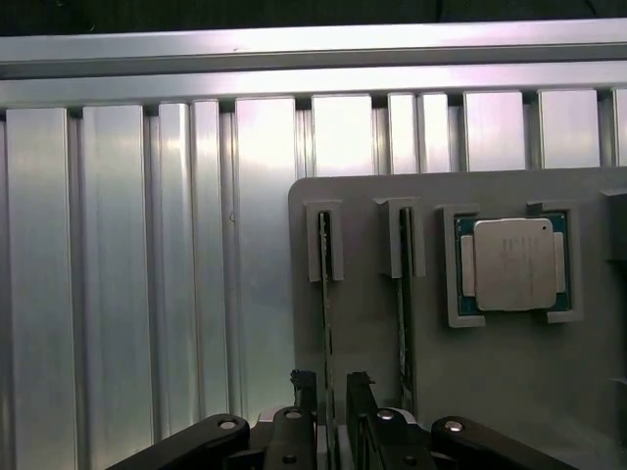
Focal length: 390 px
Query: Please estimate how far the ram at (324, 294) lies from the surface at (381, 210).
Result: 0.051 meters.
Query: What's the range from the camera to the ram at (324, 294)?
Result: 0.169 meters.
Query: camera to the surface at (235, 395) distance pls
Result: 0.199 meters.
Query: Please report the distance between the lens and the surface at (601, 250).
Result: 0.193 meters.
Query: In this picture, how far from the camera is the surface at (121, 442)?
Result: 0.198 meters.
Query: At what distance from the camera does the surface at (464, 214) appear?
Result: 0.183 meters.
